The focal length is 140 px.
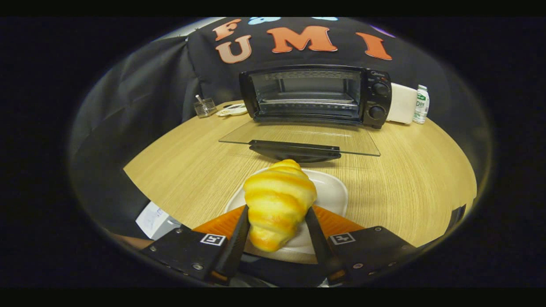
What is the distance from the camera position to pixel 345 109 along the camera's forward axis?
31.6 centimetres

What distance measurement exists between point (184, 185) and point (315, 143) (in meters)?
0.305

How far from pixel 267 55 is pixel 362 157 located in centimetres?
80.9

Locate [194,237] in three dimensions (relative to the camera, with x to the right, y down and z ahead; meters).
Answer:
(-0.053, 0.062, 0.065)

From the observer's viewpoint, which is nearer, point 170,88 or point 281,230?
point 281,230

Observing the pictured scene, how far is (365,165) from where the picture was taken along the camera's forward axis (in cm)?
21.4

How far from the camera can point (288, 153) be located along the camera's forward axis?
241mm

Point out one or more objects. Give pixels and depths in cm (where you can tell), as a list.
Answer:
- croissant (278, 203): 11.7 cm
- open toaster oven (315, 96)
- bench (412, 183)
- plate (332, 192): 17.9 cm

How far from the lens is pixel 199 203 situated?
203 mm

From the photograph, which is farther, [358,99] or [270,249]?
[358,99]

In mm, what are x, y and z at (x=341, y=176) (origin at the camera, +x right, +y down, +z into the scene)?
(109, 43, 206)

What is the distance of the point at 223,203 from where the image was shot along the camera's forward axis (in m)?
0.200

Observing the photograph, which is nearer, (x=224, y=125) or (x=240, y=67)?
(x=224, y=125)

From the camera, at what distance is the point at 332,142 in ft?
0.978

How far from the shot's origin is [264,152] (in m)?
0.263

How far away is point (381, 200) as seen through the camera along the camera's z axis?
0.477 feet

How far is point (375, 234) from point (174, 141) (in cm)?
67.5

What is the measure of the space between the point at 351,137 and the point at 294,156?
167 millimetres
